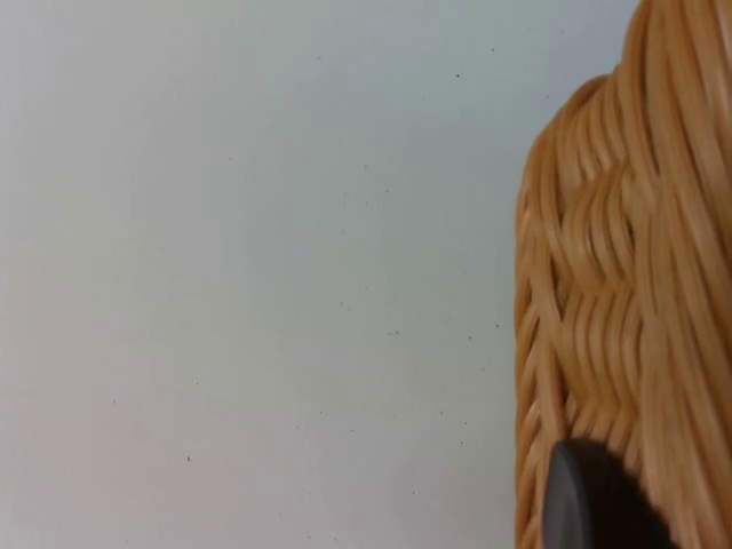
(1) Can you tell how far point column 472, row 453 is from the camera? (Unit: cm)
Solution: 26.9
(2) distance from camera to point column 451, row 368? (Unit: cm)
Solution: 26.8
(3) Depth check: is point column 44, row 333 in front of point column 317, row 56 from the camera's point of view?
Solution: Yes
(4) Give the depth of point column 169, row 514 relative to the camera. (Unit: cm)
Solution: 22.2
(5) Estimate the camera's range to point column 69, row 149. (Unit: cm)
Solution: 22.7
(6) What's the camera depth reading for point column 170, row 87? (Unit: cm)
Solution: 24.4
